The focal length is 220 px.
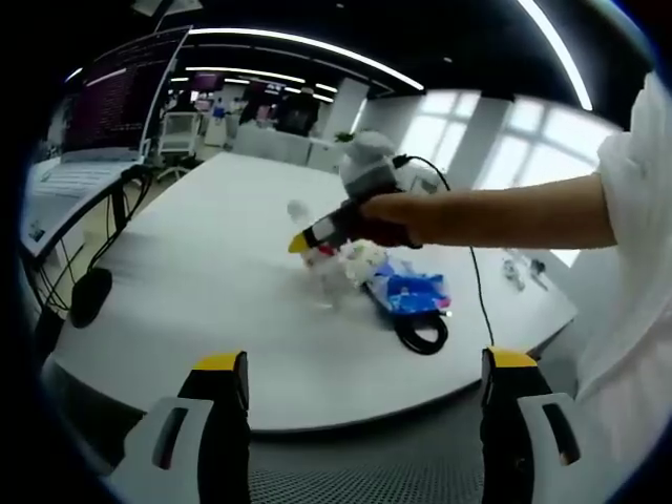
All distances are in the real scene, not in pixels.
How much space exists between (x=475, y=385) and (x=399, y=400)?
0.161 m

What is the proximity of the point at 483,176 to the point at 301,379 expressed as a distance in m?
3.187

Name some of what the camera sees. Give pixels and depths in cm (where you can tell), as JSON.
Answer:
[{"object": "monitor", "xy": [113, 100]}, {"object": "coiled black cable", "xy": [422, 334]}, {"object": "white table", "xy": [210, 252], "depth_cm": 33.0}, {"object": "bottle", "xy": [298, 213]}]

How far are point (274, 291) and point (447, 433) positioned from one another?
0.327m

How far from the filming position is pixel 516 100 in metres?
1.914

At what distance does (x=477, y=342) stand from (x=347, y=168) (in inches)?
15.73

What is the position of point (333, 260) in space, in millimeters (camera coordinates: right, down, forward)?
(-37, 3, 328)

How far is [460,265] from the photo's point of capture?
715 mm

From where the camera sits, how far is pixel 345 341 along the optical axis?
0.293m

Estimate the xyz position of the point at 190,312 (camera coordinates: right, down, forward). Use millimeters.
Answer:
(-219, 69, 224)

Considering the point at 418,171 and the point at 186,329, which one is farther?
the point at 418,171

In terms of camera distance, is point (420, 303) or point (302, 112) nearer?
point (420, 303)

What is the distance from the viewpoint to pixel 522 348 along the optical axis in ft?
1.362

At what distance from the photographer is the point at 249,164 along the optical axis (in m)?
0.863

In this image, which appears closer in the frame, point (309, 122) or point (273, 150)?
point (273, 150)

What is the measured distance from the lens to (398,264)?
51.5 centimetres

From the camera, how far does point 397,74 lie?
3.210 metres

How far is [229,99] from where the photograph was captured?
3.502m
